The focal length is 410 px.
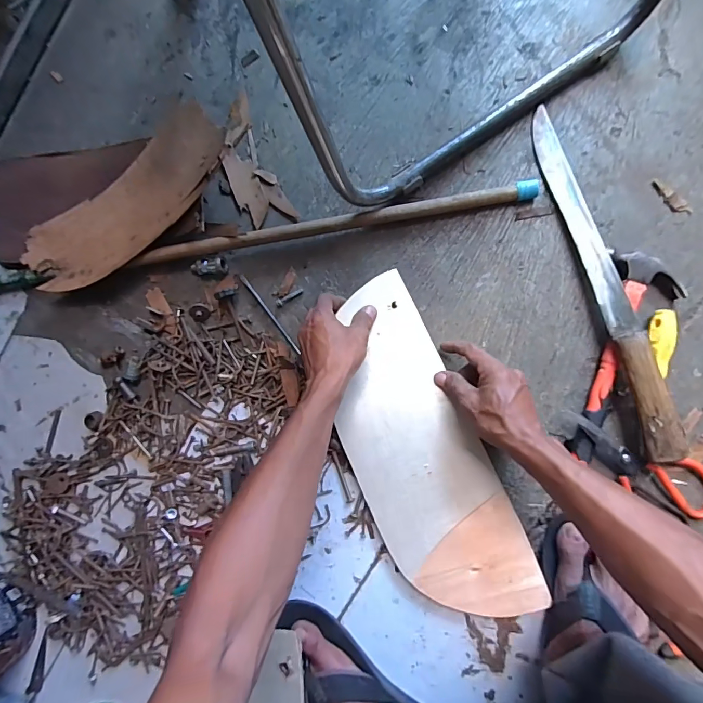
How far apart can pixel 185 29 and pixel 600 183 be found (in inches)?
22.61

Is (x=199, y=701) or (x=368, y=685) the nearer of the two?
(x=199, y=701)

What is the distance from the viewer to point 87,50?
0.587 m

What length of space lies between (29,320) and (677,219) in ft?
2.795

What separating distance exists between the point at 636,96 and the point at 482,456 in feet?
1.537

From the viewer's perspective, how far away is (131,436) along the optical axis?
1.820ft

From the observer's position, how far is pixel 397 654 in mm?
519

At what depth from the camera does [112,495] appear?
56.1 cm

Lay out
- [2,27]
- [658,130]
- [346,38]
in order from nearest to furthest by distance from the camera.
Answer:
[658,130]
[346,38]
[2,27]

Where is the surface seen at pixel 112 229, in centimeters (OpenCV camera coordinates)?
(-31.9, -16.3, 55.1)

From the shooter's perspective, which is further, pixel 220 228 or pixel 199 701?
pixel 220 228

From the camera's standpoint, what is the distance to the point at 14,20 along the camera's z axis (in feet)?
1.942

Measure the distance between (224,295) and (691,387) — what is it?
0.581 metres

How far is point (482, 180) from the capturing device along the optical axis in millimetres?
518

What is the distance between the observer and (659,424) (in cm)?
44.7

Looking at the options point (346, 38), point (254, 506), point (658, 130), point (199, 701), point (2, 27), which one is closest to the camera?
point (199, 701)

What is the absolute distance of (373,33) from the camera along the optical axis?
0.535 m

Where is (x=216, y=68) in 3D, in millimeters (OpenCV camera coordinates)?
(-184, -383, 560)

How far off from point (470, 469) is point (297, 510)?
0.235 meters

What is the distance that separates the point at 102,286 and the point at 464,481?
0.546 meters

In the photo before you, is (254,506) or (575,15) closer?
(254,506)

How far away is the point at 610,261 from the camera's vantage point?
1.537 ft

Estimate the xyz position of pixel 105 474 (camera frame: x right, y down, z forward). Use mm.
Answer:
(-336, 168, 563)
